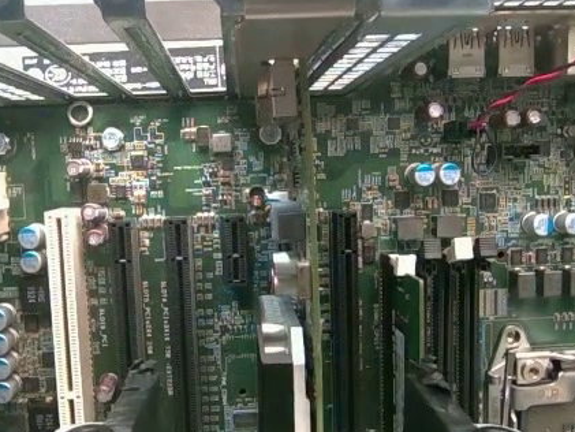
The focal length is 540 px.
> What distance separates the motherboard at (475,218) from the camera?
211 millimeters.
> When you look at this picture and think about how far things are from the camera, which would you say is nearer, the gpu at (283,371) or the surface at (112,3)?
The surface at (112,3).
> Tell me the distance from the camera to the surface at (365,108).
204 millimeters.
